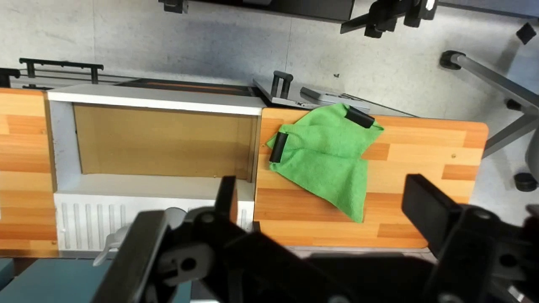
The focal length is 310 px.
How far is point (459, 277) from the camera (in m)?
0.079
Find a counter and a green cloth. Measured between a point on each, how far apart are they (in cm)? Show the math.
Counter: pixel (425, 147), depth ≈ 53.7 cm
Green cloth: pixel (324, 155), depth ≈ 50.1 cm
Offset across the image ≈ 18.2 cm
Depth offset = 53.7 - 50.1 = 3.6 cm
Straight-line distance = √(offset across the image² + depth offset²) = √(18.2² + 3.6²) = 18.6 cm
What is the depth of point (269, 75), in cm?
105.5
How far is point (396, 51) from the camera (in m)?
1.076
